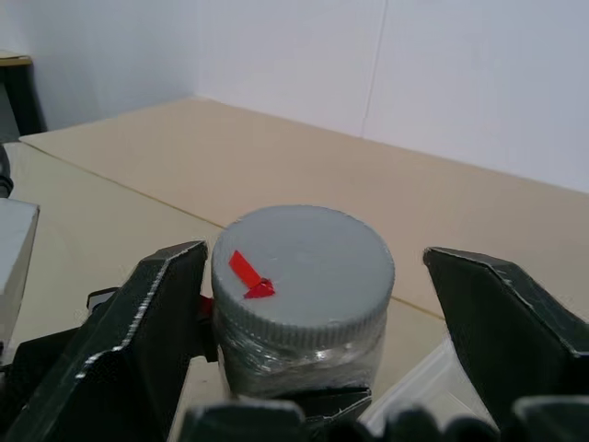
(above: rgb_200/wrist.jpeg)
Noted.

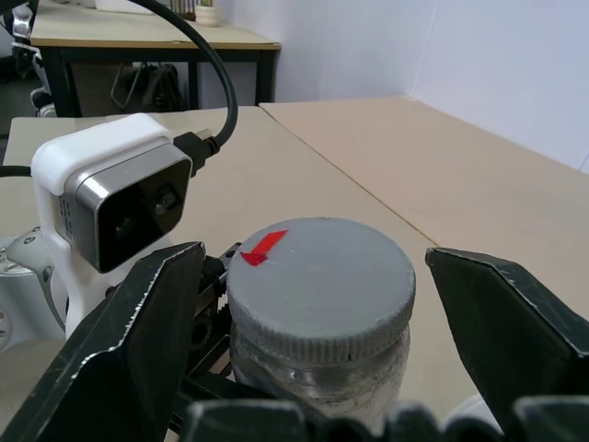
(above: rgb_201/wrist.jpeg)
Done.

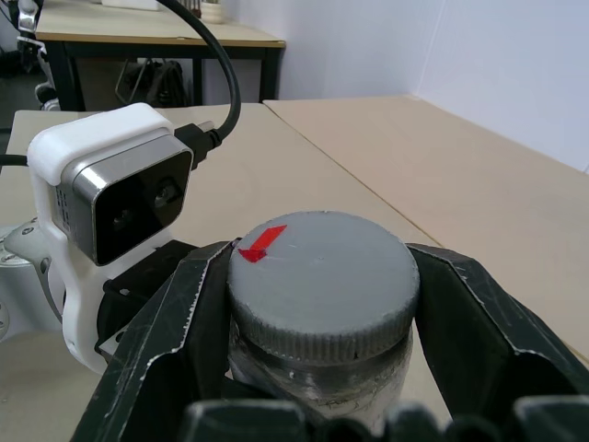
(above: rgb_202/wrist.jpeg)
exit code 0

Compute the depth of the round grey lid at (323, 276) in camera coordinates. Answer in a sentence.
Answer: Judging by eye, the round grey lid at (323, 276) is 0.083 metres from the camera.
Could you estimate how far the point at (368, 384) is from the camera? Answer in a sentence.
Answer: The camera sees the point at (368, 384) at a depth of 0.080 metres.
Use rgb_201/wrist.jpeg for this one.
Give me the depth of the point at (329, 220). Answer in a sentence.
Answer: The z-distance from the camera to the point at (329, 220) is 0.096 metres.
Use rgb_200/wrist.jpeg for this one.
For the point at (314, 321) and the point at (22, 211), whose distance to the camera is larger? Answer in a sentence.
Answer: Comparing how far the point at (314, 321) and the point at (22, 211) are from the camera, the farther is the point at (22, 211).
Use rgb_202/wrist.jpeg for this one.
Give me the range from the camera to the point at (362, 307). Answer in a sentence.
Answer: Judging by eye, the point at (362, 307) is 0.076 metres from the camera.
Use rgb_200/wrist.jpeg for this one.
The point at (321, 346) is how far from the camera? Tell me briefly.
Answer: The camera depth at the point at (321, 346) is 0.072 metres.
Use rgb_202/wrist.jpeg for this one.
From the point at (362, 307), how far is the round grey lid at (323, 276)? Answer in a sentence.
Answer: Between the point at (362, 307) and the round grey lid at (323, 276), the distance is 0.012 metres.
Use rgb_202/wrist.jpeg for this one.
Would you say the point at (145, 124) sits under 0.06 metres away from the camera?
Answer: no
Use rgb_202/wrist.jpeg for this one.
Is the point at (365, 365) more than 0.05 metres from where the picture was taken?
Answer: yes
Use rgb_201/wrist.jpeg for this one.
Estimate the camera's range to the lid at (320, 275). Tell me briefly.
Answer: The camera depth at the lid at (320, 275) is 0.085 metres.
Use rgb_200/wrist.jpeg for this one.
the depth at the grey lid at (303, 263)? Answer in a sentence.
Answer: The grey lid at (303, 263) appears at a camera distance of 0.082 metres.
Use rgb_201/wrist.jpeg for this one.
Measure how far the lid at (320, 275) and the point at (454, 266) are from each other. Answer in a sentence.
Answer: A string stretched from the lid at (320, 275) to the point at (454, 266) would measure 0.032 metres.
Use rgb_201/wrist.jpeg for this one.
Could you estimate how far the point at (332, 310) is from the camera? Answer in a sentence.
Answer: In camera coordinates, the point at (332, 310) has a depth of 0.077 metres.
